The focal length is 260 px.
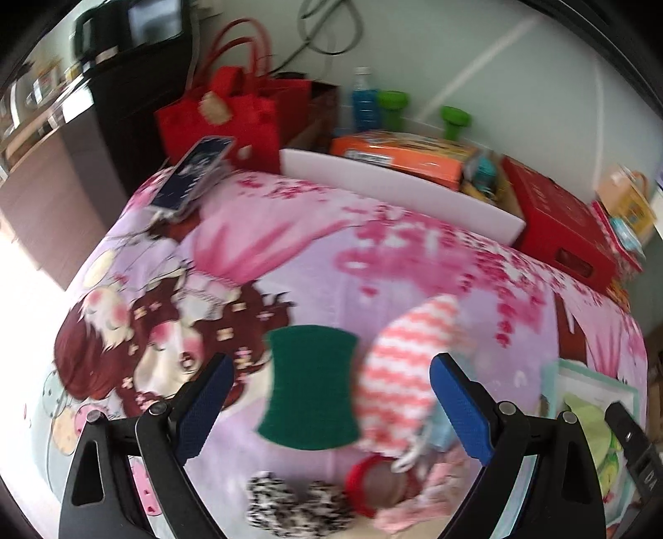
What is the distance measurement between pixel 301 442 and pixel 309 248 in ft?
0.674

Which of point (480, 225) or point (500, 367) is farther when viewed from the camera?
point (480, 225)

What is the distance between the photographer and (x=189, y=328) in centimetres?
22.4

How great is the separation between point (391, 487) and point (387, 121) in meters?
0.648

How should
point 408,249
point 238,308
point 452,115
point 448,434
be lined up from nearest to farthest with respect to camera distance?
point 448,434
point 238,308
point 408,249
point 452,115

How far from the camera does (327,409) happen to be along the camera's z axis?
0.167 m

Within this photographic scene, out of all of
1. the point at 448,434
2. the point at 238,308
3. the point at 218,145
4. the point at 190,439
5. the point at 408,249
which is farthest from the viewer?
the point at 218,145

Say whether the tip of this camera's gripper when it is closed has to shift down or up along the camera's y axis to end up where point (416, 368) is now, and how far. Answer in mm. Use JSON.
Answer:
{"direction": "down", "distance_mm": 27}

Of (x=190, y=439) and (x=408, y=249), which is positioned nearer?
(x=190, y=439)

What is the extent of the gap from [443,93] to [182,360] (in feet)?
2.281

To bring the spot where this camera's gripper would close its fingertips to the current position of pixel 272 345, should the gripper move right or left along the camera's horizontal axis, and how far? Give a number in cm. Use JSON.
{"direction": "left", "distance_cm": 4.5}

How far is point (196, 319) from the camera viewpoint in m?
0.229

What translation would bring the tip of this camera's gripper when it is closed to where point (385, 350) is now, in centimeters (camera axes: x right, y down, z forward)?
(4.3, 1.6, 6.0)

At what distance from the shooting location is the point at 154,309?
0.746 feet

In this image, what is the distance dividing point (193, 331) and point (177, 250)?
0.117m

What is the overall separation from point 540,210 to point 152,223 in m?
0.638

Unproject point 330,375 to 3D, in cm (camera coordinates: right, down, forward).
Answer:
(0.0, 6.7, 18.2)

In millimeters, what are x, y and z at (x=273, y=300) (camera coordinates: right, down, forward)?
(-57, 15, 250)

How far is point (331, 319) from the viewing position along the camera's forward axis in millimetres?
243

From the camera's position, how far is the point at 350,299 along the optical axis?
0.840ft

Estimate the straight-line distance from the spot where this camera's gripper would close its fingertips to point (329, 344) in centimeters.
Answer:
6.6

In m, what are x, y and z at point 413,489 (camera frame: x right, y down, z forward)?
(0.067, 0.164, 0.148)

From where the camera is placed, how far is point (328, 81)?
47.9cm

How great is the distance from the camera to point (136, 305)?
224mm

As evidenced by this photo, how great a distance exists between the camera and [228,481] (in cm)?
15.1

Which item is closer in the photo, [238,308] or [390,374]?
[390,374]

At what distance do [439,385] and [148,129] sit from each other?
2.062 ft
